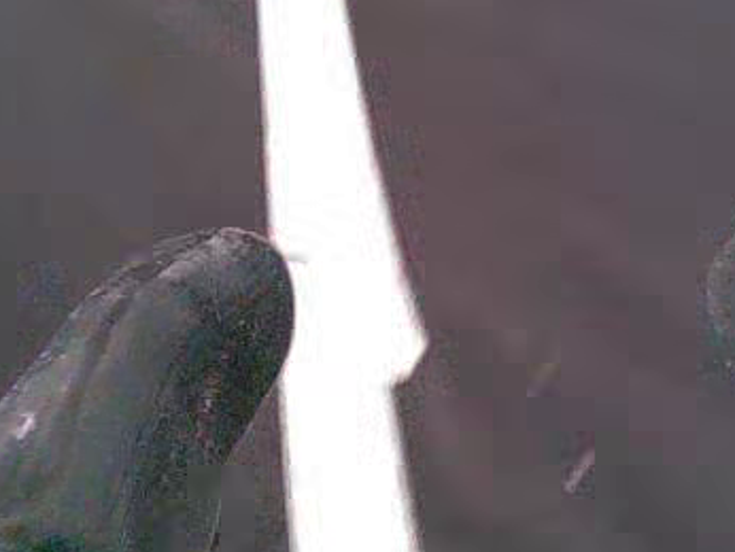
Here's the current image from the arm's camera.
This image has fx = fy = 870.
[request] how far away is pixel (207, 274) from pixel (66, 478)
Give it in inches. Number only.
[reply] 1.1
[request] Work out how far pixel (30, 406) is from the camera's viewpoint. Give it in inches. Number only.
[reply] 2.7
[request] How far away does pixel (90, 372) sit from the point where this was shot? Give it in inches. Number only.
[reply] 2.7
[request] Is pixel (207, 274) farther from the camera than pixel (122, 459)? (yes/no)
[reply] yes
[request] Tell me the distance from the viewpoint to pixel (111, 328). Give it in inches. Number only.
[reply] 2.9
